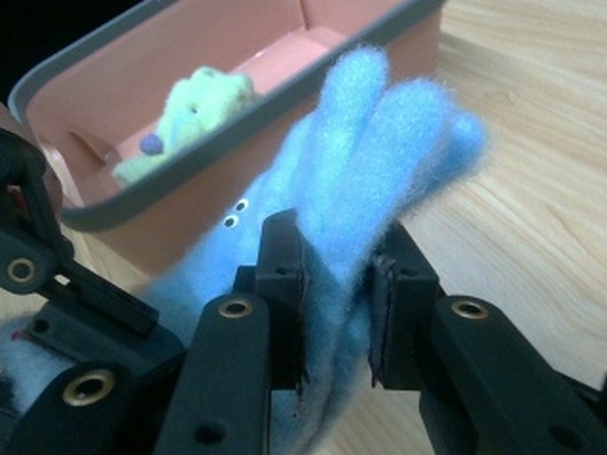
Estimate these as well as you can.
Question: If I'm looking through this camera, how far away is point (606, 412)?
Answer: approximately 0.056 m

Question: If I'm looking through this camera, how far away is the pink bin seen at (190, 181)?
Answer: approximately 0.209 m

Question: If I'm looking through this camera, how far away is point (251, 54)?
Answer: approximately 0.386 m

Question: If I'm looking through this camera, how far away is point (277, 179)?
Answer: approximately 0.106 m

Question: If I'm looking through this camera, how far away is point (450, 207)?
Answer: approximately 0.247 m

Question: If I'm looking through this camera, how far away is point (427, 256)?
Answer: approximately 0.232 m

